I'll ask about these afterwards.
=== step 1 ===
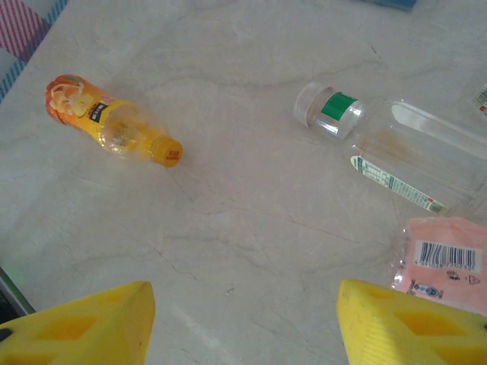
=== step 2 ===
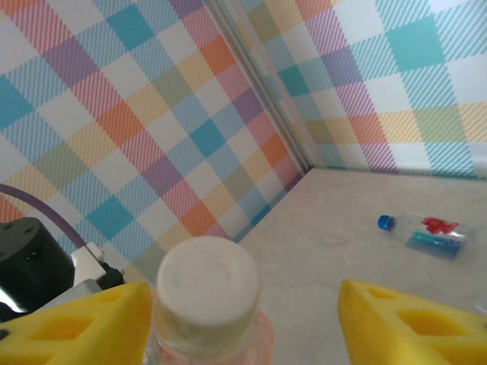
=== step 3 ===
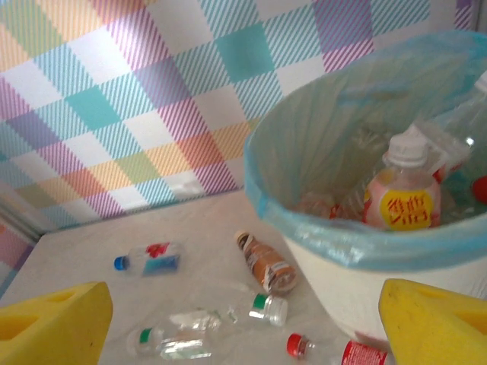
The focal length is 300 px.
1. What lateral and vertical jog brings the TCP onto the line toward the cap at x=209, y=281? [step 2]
left: 1.0 cm, up: 1.2 cm
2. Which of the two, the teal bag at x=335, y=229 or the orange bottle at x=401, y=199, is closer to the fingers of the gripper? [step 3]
the teal bag
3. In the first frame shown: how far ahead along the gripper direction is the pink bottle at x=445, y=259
7.8 cm
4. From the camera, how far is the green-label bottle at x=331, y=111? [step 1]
25.3 cm
